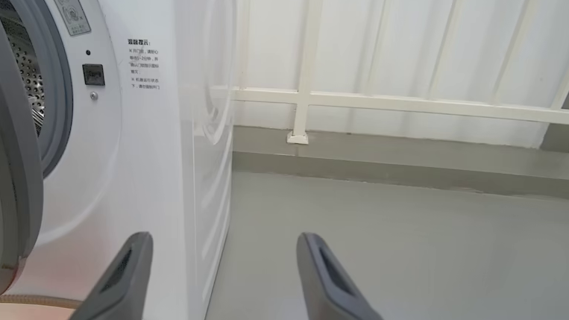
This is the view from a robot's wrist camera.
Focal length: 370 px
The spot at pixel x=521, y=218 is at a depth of 41.7 in.
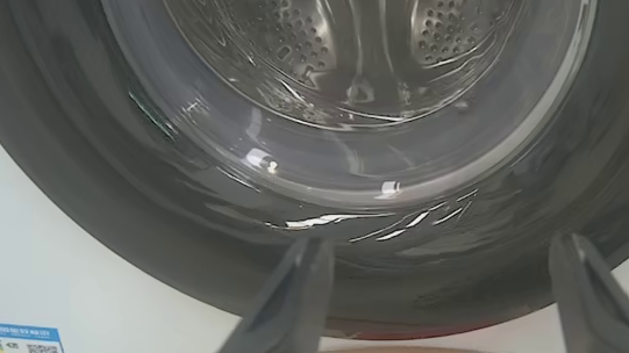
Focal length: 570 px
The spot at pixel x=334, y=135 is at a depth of 17.2 in.
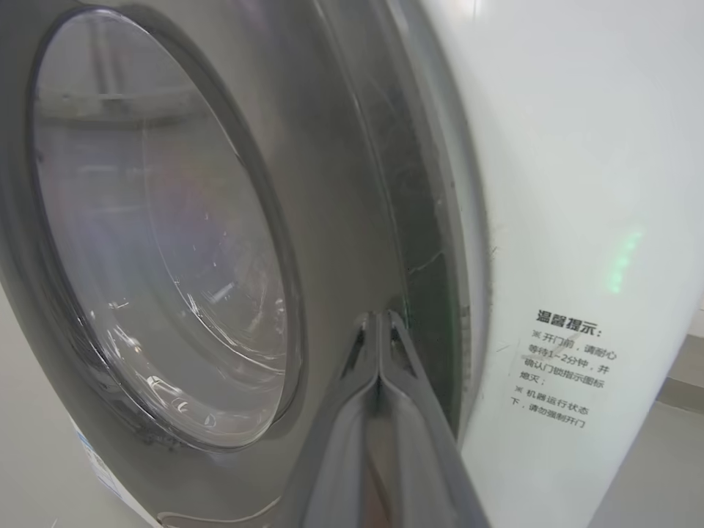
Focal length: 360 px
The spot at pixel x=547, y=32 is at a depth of 3.9 in.
